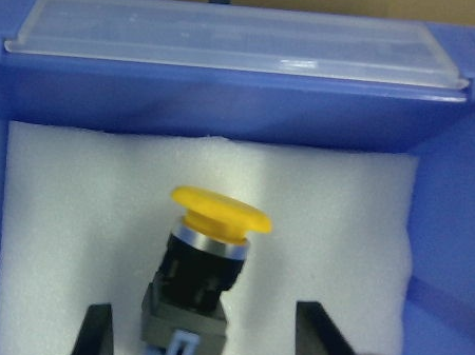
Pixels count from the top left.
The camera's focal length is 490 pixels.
the yellow button from gripper fingertips ... 3.7 centimeters
